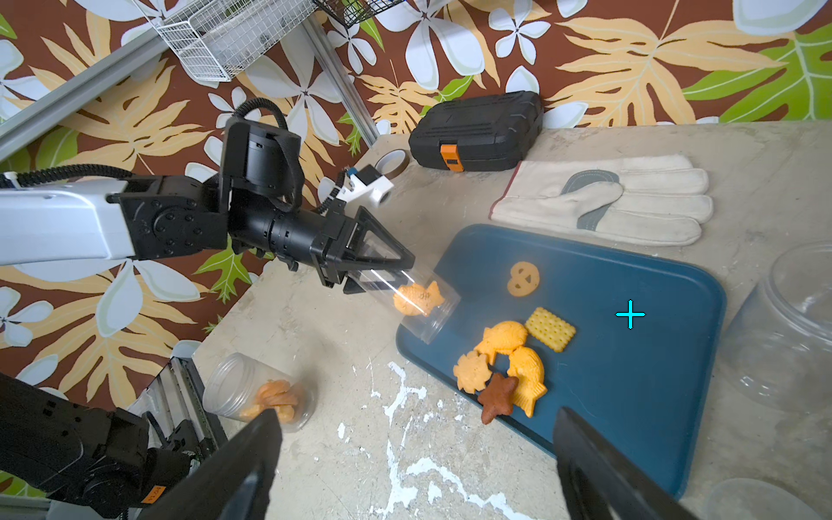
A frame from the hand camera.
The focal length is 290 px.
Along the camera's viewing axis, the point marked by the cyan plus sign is 30.4cm out.
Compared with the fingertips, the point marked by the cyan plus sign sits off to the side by 22.2cm to the right.
